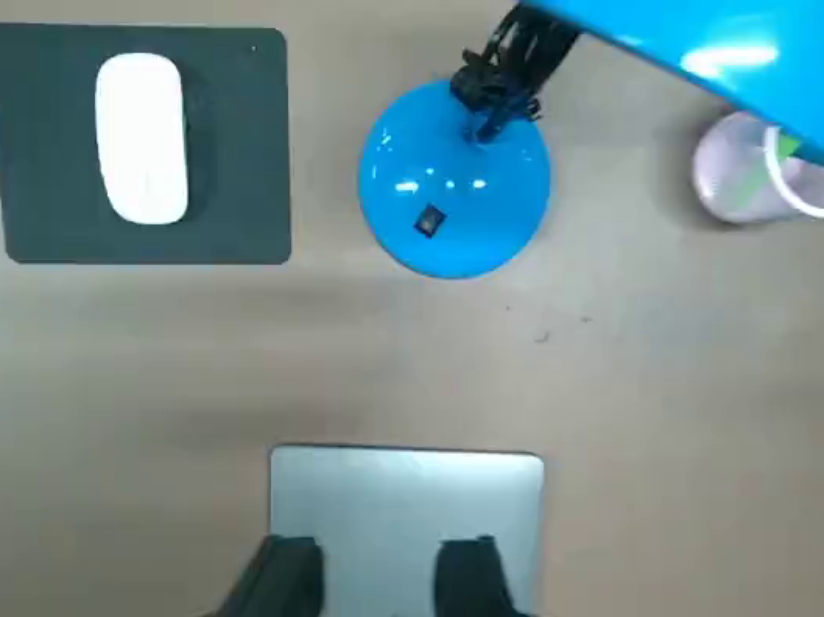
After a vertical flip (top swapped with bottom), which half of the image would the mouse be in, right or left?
left
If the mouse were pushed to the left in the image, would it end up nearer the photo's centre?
no
